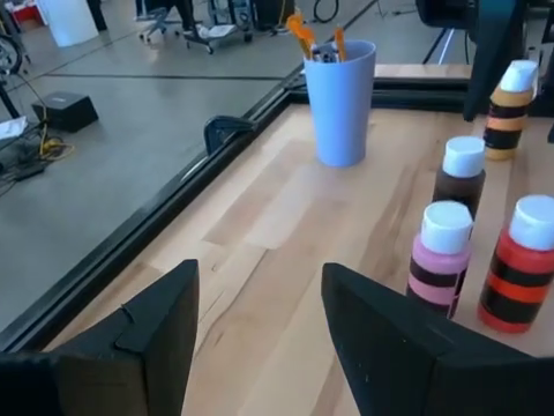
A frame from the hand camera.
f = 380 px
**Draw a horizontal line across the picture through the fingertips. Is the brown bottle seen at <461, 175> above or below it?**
Above

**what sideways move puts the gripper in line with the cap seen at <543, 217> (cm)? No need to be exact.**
17 cm right

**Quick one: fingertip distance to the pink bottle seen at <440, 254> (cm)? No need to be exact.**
17 cm

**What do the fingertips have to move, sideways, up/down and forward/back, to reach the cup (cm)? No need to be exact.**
10 cm right, then 5 cm up, then 32 cm forward

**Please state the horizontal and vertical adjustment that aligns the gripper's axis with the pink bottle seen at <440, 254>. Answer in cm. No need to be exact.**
12 cm right, then 5 cm down

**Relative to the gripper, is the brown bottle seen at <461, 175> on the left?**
No

